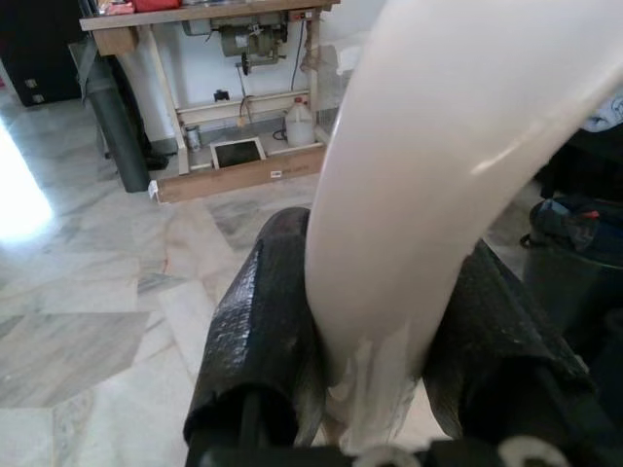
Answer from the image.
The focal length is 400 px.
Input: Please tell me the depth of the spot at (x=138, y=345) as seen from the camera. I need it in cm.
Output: 104.4 centimetres
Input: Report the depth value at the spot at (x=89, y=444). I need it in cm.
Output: 84.5 centimetres
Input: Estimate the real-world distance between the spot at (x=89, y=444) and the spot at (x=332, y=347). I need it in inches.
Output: 40.2 inches
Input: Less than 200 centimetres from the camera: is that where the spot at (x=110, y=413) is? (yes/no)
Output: yes
